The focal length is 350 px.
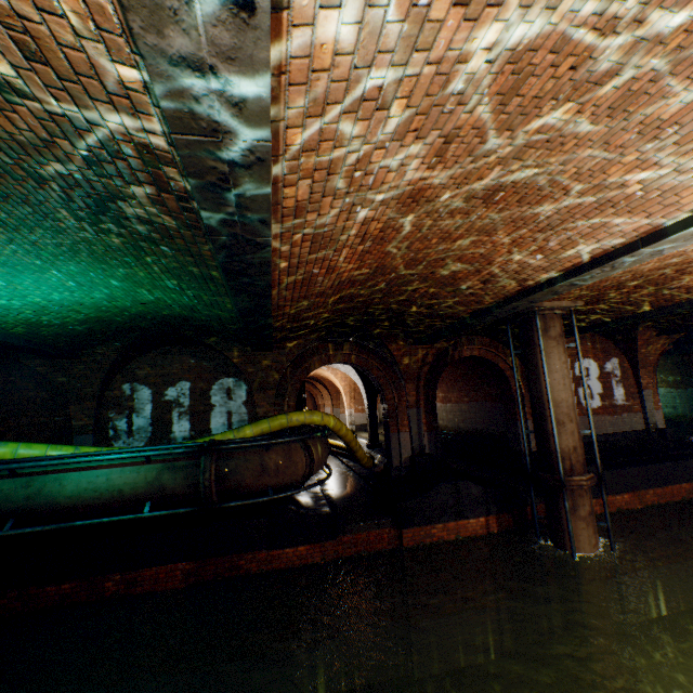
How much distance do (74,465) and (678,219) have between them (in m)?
9.82

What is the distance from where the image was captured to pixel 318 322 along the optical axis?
8.71 m

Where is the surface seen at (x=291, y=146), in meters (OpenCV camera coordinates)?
(-0.38, -1.37, 2.38)

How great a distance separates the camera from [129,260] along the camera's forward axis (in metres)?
4.50

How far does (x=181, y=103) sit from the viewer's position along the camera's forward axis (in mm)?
1788

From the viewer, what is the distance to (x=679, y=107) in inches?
103

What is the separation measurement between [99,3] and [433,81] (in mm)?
1767

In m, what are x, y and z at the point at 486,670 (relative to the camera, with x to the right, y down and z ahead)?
(3.57, 8.26, 8.82)

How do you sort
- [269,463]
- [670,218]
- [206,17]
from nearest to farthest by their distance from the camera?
[206,17], [670,218], [269,463]

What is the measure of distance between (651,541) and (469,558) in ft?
20.1

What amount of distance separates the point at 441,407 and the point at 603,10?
1943 centimetres

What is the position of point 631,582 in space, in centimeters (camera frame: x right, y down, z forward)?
(845, 698, 1027)

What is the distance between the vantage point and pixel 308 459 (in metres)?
7.55

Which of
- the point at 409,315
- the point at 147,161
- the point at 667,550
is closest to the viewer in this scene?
the point at 147,161

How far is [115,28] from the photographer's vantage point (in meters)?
1.58

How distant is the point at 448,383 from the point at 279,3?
1867 centimetres

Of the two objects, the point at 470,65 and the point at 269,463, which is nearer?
the point at 470,65

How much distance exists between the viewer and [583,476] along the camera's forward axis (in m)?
8.13

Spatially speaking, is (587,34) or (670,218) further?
(670,218)

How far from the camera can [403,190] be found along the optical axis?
11.2 feet

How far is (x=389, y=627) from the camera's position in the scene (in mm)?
8875

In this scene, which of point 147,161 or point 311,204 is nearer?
point 147,161

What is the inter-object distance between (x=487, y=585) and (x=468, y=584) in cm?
59
